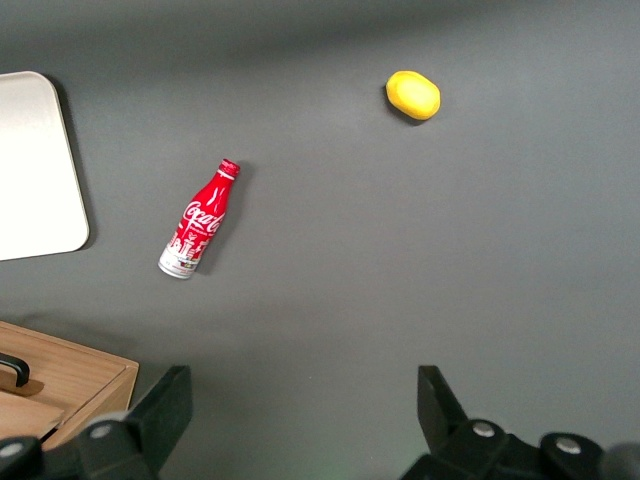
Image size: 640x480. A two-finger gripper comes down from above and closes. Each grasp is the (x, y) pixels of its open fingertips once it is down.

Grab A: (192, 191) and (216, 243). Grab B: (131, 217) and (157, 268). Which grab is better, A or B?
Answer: A

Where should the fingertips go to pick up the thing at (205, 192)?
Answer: [[184, 206], [225, 229]]

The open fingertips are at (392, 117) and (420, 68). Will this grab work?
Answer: Yes

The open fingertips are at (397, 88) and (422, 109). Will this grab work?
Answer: No

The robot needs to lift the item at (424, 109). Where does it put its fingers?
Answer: [[398, 118], [425, 73]]

